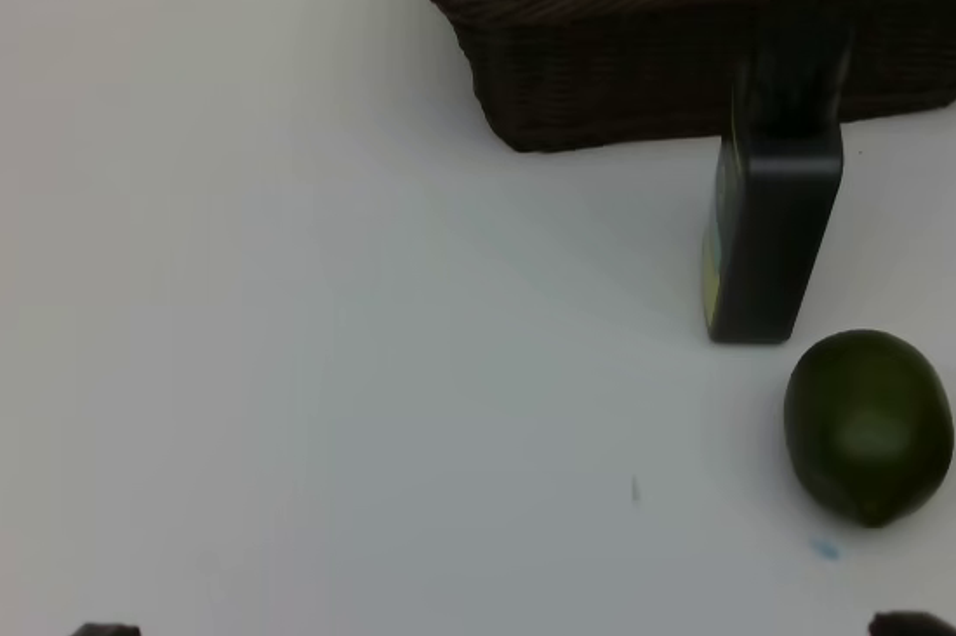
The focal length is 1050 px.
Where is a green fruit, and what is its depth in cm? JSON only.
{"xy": [868, 410], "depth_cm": 37.0}
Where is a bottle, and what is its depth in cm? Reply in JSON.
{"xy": [779, 176], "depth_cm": 36.8}
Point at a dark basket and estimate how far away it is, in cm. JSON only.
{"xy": [586, 58], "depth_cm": 46.0}
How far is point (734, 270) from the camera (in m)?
0.410
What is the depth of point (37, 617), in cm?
38.7
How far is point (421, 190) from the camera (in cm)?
50.6
